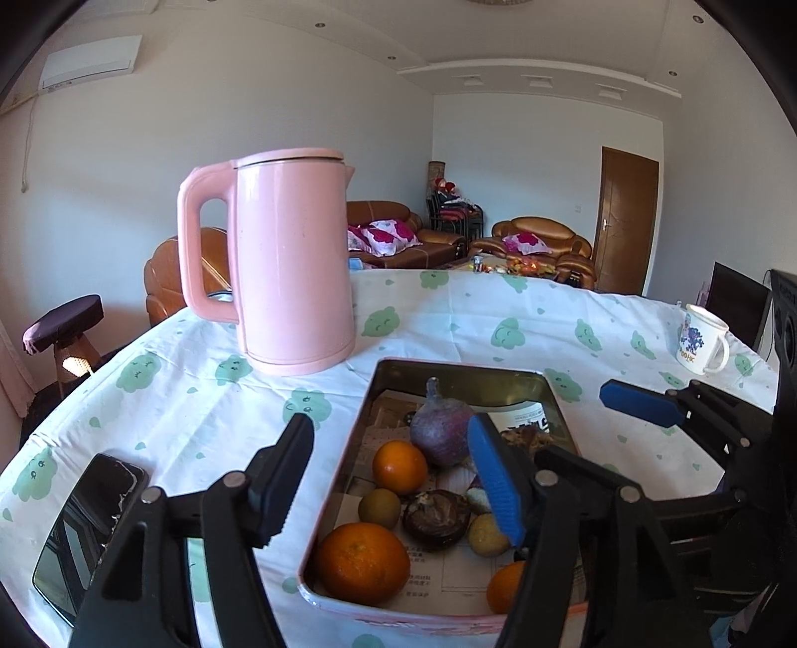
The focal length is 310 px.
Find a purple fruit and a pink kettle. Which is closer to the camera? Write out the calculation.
Purple fruit: at (438, 430), depth ≈ 18.7 cm
Pink kettle: at (292, 311), depth ≈ 29.0 cm
Depths: 18.7 < 29.0
Closer to the camera: purple fruit
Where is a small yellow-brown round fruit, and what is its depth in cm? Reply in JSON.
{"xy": [380, 507], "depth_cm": 15.5}
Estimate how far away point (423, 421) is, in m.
0.20
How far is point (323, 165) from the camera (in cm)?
24.6
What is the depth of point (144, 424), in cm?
21.3
